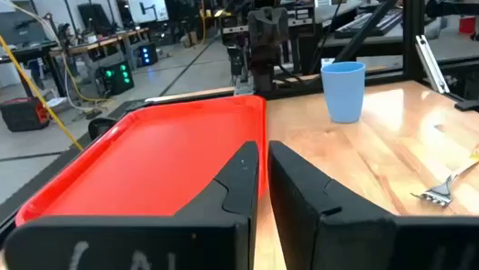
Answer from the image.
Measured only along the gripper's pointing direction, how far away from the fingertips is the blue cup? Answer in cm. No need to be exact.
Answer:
Roughly 40 cm.
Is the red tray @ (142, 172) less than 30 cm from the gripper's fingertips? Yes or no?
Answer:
No.
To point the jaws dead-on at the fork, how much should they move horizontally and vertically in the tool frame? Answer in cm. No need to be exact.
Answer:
22 cm to the right and 15 cm down to line up with the fork.
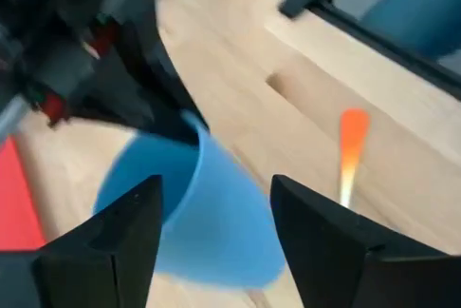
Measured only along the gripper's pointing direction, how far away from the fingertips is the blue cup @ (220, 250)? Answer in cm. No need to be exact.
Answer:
Roughly 2 cm.
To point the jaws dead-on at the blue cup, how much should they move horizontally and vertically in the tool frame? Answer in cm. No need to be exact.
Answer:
0 cm to the right and 4 cm down to line up with the blue cup.
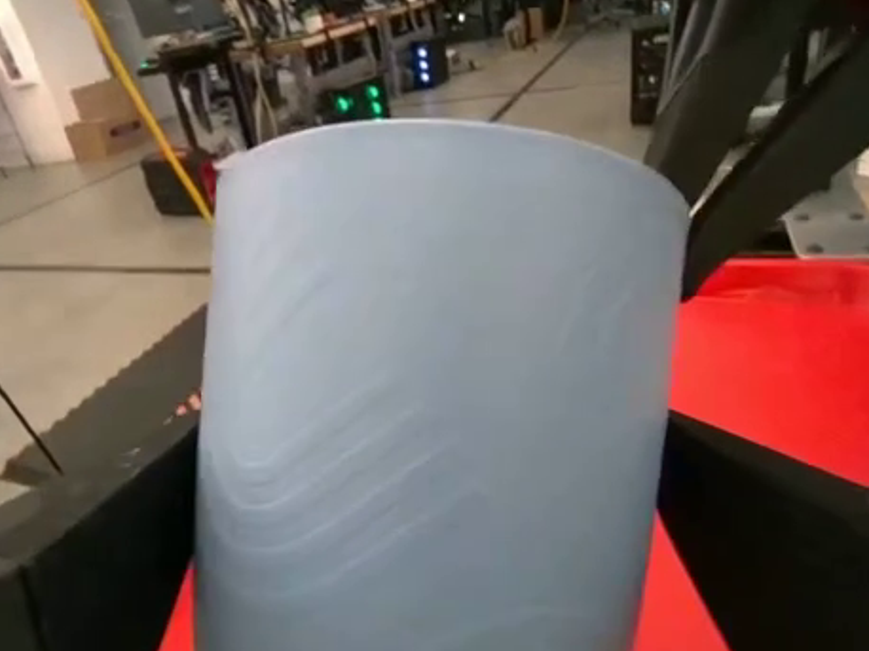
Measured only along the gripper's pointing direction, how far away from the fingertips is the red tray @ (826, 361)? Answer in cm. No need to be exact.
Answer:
Roughly 20 cm.
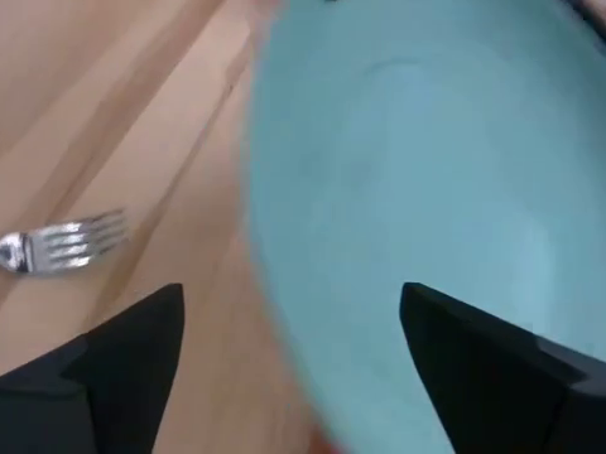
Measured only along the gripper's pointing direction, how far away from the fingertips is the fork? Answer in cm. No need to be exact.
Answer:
Roughly 11 cm.
